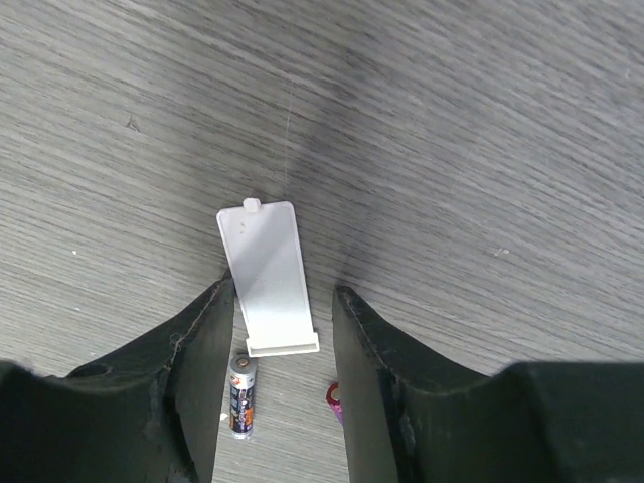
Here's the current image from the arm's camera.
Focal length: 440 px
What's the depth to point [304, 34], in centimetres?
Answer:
approximately 10.7 centimetres
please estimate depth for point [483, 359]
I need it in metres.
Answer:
approximately 0.173 metres
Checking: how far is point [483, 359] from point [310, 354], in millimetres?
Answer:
approximately 67 millimetres
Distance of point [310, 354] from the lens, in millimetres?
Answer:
approximately 169 millimetres
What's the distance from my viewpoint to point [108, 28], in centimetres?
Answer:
approximately 10.3 centimetres
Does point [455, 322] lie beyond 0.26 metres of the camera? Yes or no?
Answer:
no
